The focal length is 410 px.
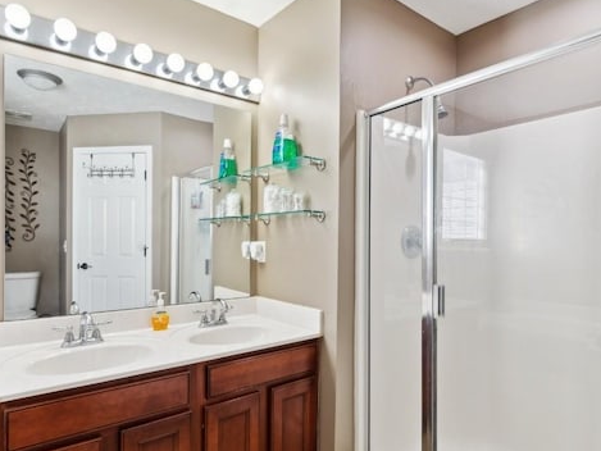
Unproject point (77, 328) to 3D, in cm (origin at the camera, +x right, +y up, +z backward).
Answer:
(-102, -47, -180)

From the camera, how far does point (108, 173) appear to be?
77.5 inches

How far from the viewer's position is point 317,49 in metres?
2.11

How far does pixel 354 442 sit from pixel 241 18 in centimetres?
241

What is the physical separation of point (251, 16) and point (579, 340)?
7.53ft

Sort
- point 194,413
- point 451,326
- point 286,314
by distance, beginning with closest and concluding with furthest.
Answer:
1. point 194,413
2. point 451,326
3. point 286,314

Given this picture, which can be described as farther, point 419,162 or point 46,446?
point 419,162

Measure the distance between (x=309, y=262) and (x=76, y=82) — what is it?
1.41 metres

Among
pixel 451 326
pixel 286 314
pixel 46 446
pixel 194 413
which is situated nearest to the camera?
pixel 46 446

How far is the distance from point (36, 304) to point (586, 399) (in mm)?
2317

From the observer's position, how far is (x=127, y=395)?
139cm

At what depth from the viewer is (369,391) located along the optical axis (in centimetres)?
201

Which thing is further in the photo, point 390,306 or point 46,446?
point 390,306

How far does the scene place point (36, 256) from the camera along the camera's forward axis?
5.72 feet

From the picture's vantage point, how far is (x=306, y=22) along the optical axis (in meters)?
2.17

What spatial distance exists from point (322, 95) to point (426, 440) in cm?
168

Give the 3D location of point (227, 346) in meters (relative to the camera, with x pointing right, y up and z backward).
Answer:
(-0.31, -0.51, -1.70)

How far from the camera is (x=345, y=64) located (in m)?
2.01

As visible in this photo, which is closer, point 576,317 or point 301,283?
point 576,317

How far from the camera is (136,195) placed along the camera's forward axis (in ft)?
6.68

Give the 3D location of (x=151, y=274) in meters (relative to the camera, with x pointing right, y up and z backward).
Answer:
(-0.76, -0.25, -2.04)

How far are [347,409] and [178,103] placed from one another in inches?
71.4

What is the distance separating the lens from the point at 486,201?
6.07 ft
